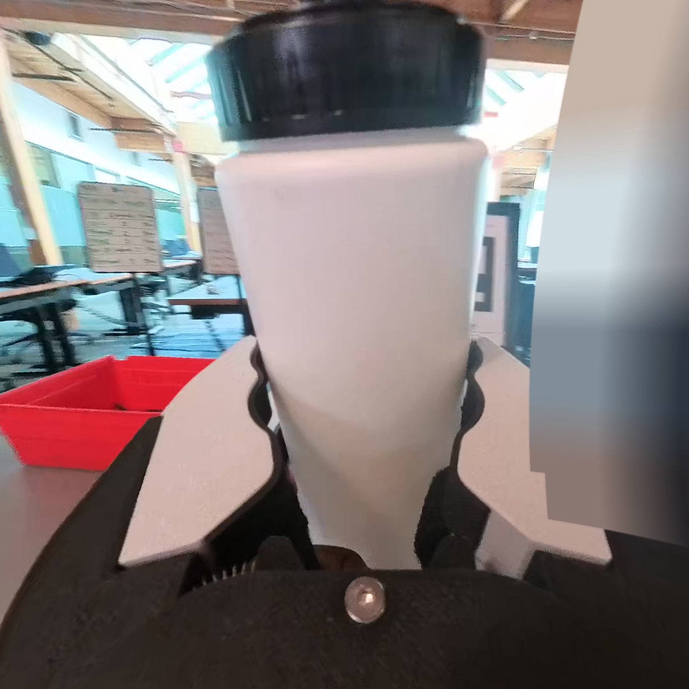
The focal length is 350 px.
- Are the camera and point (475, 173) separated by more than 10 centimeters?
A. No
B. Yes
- A.
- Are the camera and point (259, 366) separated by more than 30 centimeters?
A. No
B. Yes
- A.
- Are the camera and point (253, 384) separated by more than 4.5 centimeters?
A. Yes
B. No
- A.
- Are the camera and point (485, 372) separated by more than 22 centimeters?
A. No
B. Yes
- A.
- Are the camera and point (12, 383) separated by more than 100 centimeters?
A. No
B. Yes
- B.
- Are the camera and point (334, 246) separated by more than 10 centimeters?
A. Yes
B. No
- B.
